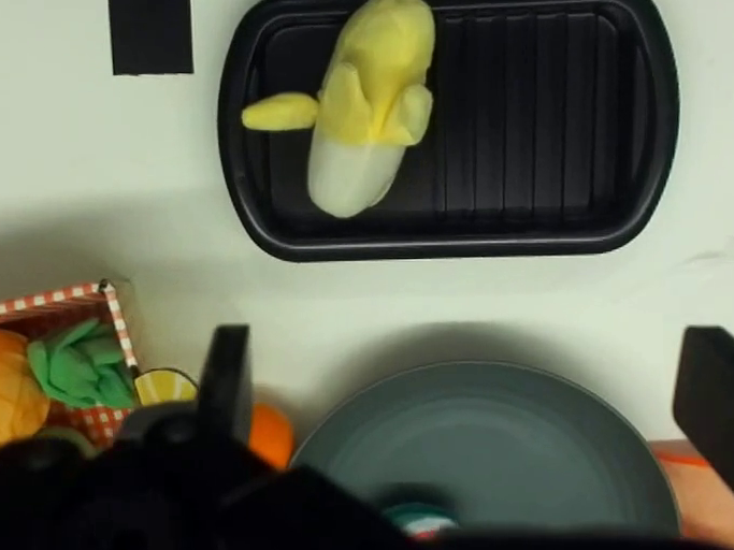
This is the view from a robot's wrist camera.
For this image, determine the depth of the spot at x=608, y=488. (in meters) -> 0.495 m
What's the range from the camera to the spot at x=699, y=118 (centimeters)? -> 47.6 cm
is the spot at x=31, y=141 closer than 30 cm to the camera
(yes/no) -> No
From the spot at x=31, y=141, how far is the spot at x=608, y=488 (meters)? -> 0.416 m
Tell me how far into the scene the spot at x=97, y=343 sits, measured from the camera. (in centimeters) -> 43.2 cm
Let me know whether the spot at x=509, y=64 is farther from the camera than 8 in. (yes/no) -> Yes
